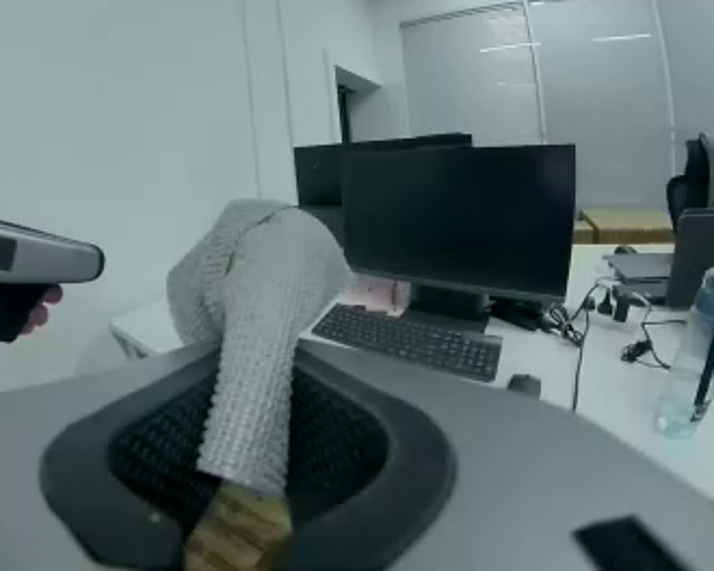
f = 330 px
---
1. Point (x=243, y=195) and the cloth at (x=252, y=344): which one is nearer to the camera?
Between point (x=243, y=195) and the cloth at (x=252, y=344), the one more in the foreground is the cloth at (x=252, y=344).
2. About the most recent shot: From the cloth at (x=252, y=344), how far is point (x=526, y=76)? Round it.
A straight line from the cloth at (x=252, y=344) to point (x=526, y=76) would be 333 centimetres long.
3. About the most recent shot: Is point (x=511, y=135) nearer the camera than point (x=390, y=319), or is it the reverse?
Between point (x=511, y=135) and point (x=390, y=319), the one more in the foreground is point (x=390, y=319).
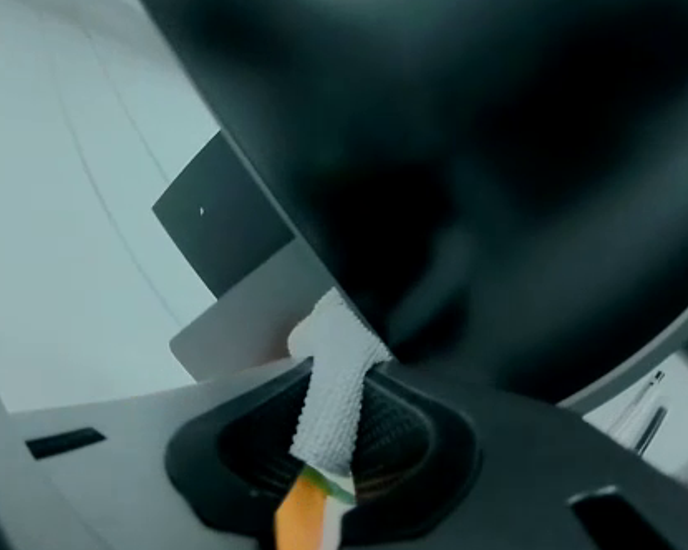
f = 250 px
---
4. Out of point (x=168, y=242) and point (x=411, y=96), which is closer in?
Looking at point (x=168, y=242) and point (x=411, y=96), what sits nearer the lens is point (x=411, y=96).
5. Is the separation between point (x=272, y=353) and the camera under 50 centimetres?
Yes
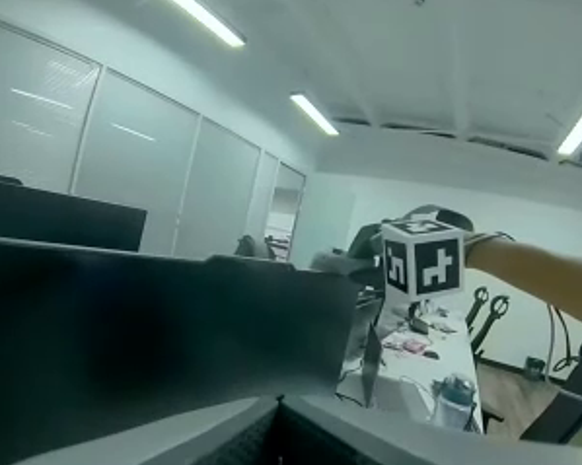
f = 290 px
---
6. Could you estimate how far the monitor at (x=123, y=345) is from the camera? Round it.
The distance from the camera to the monitor at (x=123, y=345) is 19 centimetres.
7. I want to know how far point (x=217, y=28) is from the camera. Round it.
The camera depth at point (x=217, y=28) is 218 centimetres.
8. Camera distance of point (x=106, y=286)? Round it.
The depth of point (x=106, y=286) is 17 centimetres.
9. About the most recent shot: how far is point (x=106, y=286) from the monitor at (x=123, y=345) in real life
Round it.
Between the monitor at (x=123, y=345) and point (x=106, y=286), the distance is 5 centimetres.
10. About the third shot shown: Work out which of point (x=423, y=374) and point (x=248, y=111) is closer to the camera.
The nearer to the camera, of point (x=423, y=374) and point (x=248, y=111), is point (x=423, y=374).
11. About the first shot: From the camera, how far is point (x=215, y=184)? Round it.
Measured from the camera, point (x=215, y=184) is 114 centimetres away.
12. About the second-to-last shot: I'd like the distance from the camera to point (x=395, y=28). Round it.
Point (x=395, y=28) lies at roughly 5 centimetres from the camera.
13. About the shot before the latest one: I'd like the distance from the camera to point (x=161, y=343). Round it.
Judging by eye, point (x=161, y=343) is 53 centimetres from the camera.
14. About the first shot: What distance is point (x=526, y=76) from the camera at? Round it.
Point (x=526, y=76) appears at a camera distance of 247 centimetres.
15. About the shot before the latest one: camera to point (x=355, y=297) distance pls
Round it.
Relative to the camera, point (x=355, y=297) sits at a depth of 9 centimetres.
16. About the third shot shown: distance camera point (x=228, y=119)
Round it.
The distance between the camera and point (x=228, y=119) comes out to 349 centimetres.
